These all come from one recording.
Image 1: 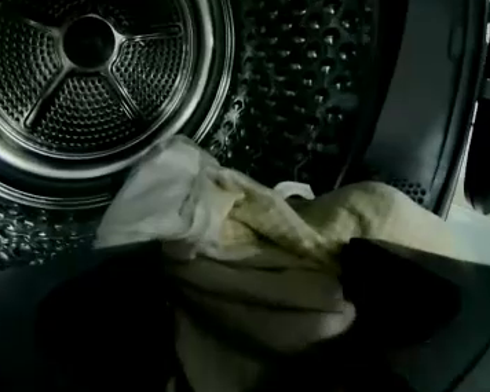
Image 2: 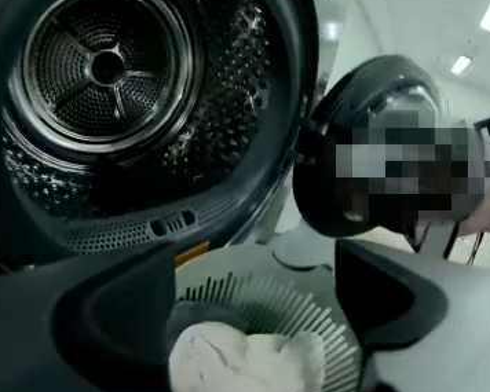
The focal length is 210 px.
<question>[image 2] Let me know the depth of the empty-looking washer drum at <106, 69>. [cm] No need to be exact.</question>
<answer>43</answer>
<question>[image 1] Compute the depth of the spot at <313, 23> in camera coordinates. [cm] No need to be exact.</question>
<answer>25</answer>
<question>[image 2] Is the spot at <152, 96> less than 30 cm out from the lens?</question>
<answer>No</answer>
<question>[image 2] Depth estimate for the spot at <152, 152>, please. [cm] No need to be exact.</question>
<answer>65</answer>
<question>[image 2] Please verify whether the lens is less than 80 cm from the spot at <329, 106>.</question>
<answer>Yes</answer>
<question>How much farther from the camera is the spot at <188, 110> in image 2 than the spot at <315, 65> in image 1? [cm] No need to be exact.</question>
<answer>37</answer>
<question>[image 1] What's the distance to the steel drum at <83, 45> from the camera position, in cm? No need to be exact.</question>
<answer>24</answer>
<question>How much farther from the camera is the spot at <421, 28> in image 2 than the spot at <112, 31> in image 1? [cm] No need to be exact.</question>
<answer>193</answer>
